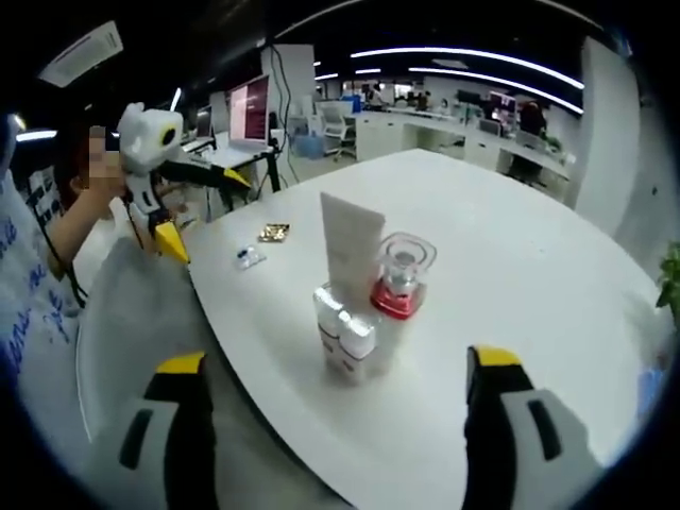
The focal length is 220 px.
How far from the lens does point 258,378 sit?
22.9 centimetres

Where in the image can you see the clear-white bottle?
(347, 333)

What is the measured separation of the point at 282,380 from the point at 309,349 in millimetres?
55

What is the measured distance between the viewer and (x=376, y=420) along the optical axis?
0.612 feet

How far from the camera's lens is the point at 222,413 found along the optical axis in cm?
19.9

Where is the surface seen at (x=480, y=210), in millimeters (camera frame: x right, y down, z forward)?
(387, -118, 513)

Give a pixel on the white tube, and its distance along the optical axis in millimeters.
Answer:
(350, 250), 169 millimeters

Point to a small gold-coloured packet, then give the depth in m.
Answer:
(274, 231), 0.476 m

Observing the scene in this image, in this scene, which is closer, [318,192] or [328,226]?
[328,226]

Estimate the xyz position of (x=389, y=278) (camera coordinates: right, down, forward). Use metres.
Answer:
(0.036, 0.018, 0.156)

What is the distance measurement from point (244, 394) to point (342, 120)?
3.481 meters

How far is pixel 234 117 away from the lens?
2.224 ft

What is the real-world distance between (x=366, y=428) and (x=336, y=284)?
160 mm

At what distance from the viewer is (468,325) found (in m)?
0.266

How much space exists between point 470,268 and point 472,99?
5.168 m

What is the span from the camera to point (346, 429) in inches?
7.11

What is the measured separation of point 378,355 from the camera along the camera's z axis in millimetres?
199

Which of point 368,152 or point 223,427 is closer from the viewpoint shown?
point 223,427

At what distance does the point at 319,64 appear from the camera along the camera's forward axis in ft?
13.808

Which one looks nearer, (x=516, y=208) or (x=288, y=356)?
(x=288, y=356)

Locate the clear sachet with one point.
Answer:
(248, 257)
